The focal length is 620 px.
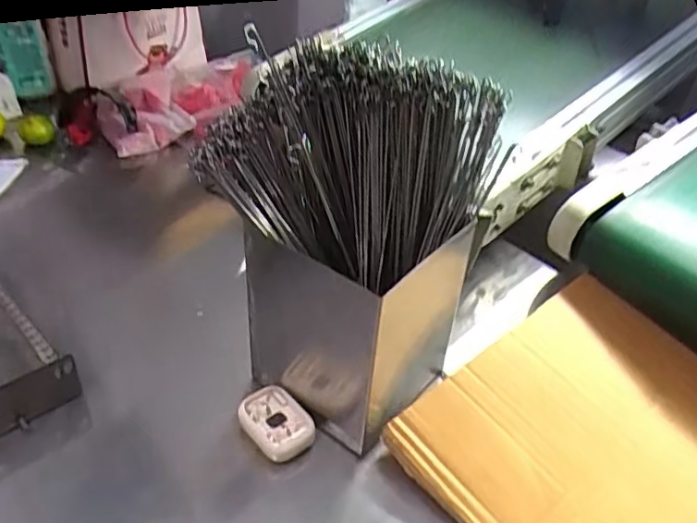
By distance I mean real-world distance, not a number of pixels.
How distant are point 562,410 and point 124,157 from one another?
774 millimetres

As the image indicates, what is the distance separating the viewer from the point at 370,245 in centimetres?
56.8

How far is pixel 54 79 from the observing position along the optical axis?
1101 millimetres

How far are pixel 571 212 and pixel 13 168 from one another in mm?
812

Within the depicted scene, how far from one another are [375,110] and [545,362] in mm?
329

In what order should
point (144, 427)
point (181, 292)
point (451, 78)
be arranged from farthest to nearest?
point (144, 427), point (181, 292), point (451, 78)

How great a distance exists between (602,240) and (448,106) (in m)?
0.320

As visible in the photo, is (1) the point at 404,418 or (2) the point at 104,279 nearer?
(1) the point at 404,418

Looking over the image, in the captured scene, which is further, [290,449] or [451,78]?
[290,449]

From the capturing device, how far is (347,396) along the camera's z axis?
62.4 centimetres

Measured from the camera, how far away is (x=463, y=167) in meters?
0.553

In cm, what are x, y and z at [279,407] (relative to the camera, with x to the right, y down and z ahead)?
(-6.7, 14.2, 60.6)

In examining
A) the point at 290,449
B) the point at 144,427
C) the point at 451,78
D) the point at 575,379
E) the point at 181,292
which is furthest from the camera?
the point at 144,427

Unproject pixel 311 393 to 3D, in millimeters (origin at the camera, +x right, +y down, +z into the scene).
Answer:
(-39, 136, 639)

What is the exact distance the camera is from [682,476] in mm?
595

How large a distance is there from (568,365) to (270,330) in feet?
1.049

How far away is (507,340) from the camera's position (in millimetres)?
676

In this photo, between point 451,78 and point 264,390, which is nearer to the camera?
point 451,78

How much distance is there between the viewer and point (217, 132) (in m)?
0.520

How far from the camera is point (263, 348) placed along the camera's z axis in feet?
2.067

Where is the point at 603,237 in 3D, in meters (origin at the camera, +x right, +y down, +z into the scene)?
(0.302, -0.028, 0.736)

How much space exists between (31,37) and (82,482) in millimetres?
906

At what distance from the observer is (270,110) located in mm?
519
